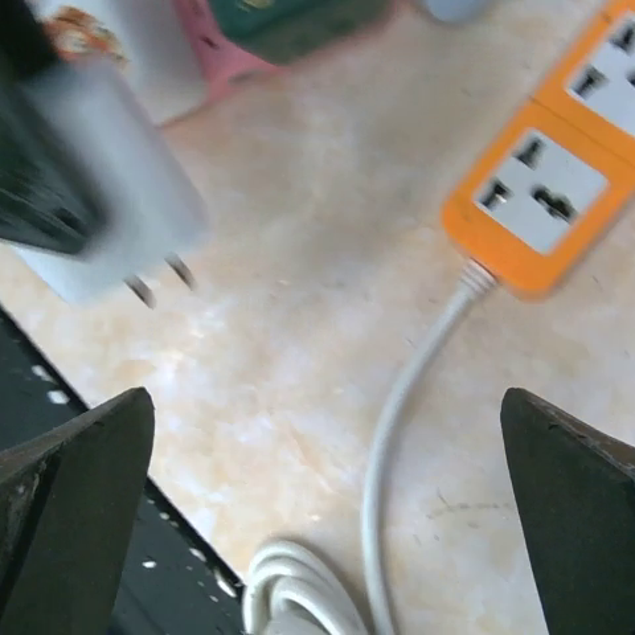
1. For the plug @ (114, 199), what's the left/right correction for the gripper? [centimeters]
left 4.6
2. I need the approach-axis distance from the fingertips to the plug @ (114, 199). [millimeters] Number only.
19
